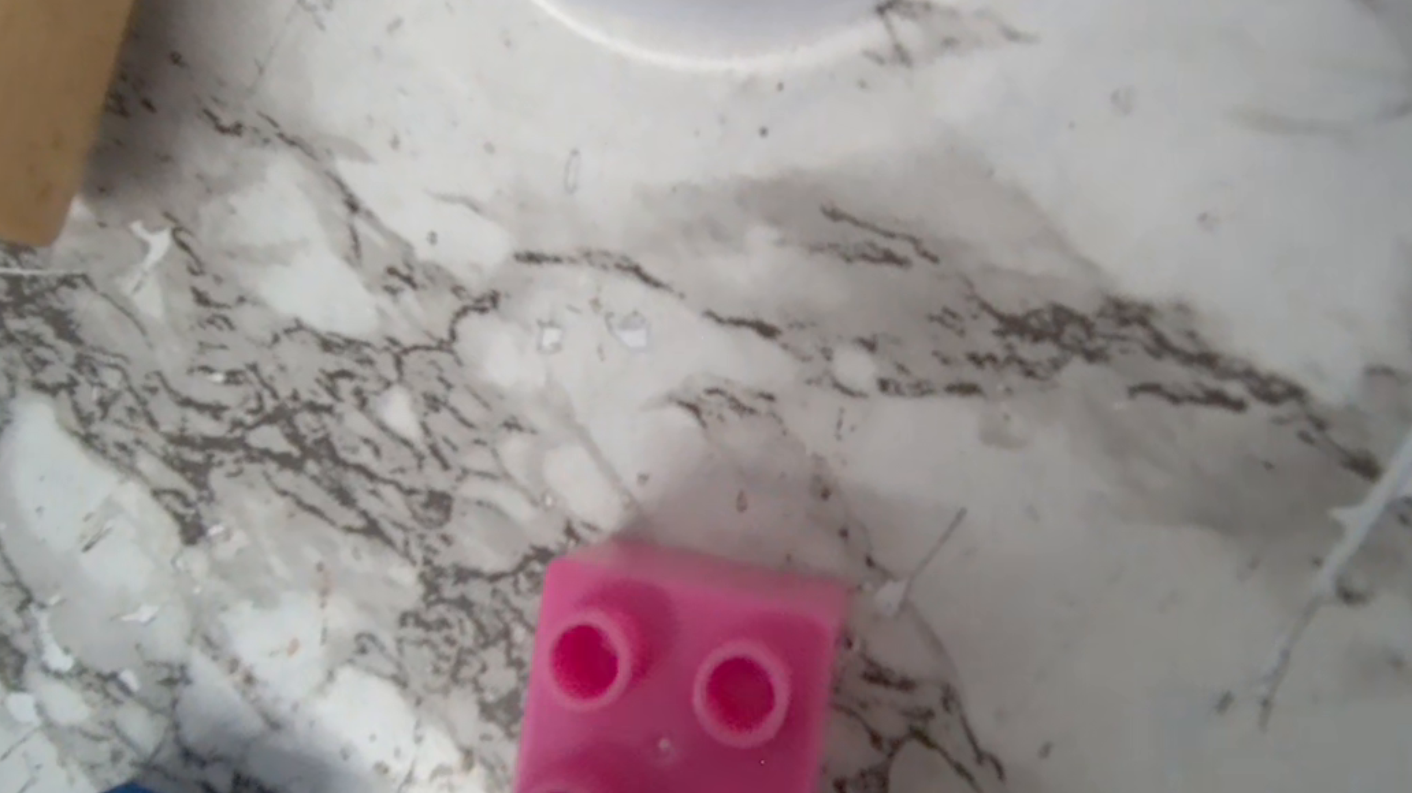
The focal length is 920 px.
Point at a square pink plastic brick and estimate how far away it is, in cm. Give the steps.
Location: (688, 647)
Edges: (526, 712), (819, 759)
Span in the image = sqrt((819 - 526)**2 + (759 - 712)**2) = 297 px
Actual span ~ 3.1 cm
Depth = focal length * actual span / span in the image = 920 * 3.1 / 297 = 9.6 cm
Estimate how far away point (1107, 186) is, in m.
0.111
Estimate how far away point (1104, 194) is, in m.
0.111
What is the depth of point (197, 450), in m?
0.126
